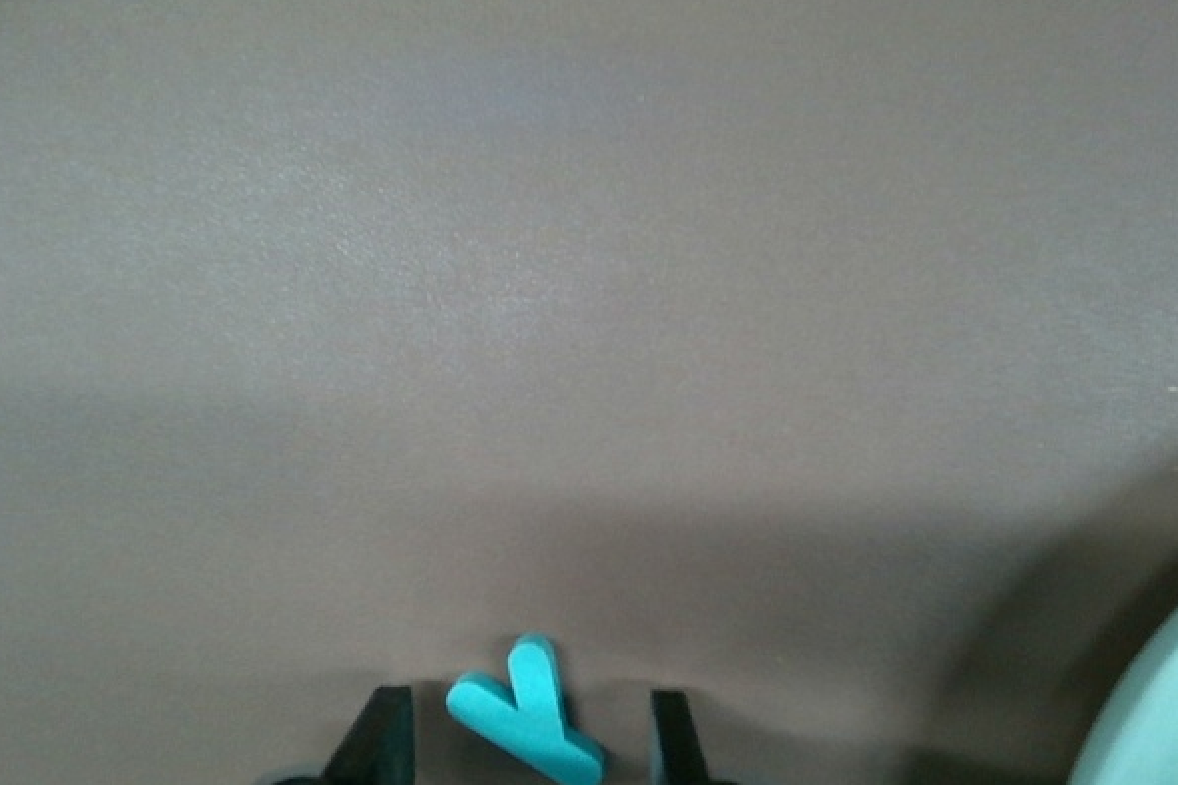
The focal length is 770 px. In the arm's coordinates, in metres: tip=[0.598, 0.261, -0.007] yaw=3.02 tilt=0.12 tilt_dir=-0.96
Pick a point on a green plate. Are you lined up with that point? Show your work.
Green plate: pixel (1149, 750)
Going straight down, the gripper lands at: (534, 734)
Offset right in the picture: about 0.112 m
Offset up in the picture: about 0.008 m, after correcting for the viewing angle (in raw pixels, the point is below the landing spot)
Picture right, in the arm's axes = (cos(yaw), sin(yaw)) = (cos(3.02), sin(3.02)) = (-0.993, 0.121)
Picture up, in the arm's axes = (-sin(yaw), cos(yaw)) = (-0.121, -0.993)
Move = offset right * picture right + offset up * picture up = 0.112 * (-0.993, 0.121) + 0.008 * (-0.121, -0.993) = (-0.112, 0.006) m
Target = tip + move = (0.598, 0.261) + (-0.112, 0.006) = (0.486, 0.267) m
Distance to move = sqrt((-0.112)^2 + 0.006^2) = 0.112 m
Lined up (within 0.02 m)? 0.112 >= 0.02, so no
